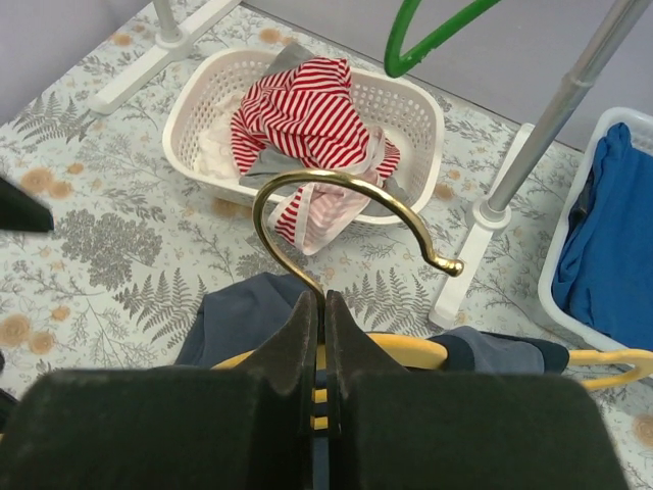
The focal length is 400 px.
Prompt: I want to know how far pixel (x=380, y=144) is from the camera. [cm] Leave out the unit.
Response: 56.8

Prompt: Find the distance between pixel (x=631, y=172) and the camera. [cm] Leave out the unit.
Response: 51.2

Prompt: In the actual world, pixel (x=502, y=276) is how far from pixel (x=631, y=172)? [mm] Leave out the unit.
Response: 207

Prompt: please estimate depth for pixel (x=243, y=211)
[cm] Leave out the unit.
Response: 57.0

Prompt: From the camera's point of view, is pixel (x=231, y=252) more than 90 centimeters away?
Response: No

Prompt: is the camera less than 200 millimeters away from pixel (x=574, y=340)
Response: No

